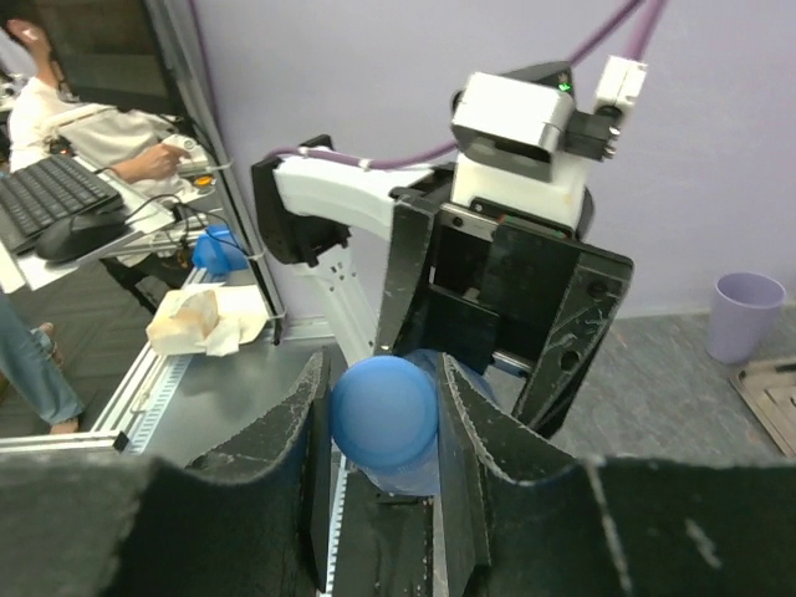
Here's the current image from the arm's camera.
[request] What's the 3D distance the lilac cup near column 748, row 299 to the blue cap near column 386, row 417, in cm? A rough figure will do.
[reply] 82 cm
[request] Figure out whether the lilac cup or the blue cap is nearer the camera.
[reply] the blue cap
